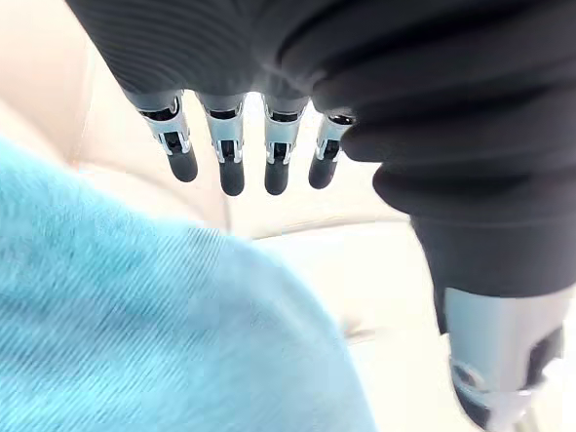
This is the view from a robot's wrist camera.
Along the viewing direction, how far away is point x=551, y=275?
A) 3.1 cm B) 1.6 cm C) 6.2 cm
C
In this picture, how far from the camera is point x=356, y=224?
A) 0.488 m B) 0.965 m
A
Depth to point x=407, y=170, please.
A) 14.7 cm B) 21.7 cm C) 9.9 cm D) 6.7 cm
D
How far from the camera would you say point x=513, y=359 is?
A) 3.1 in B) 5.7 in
A
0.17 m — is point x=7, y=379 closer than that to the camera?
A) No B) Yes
B
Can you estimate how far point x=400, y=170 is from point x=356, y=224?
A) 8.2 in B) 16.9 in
B
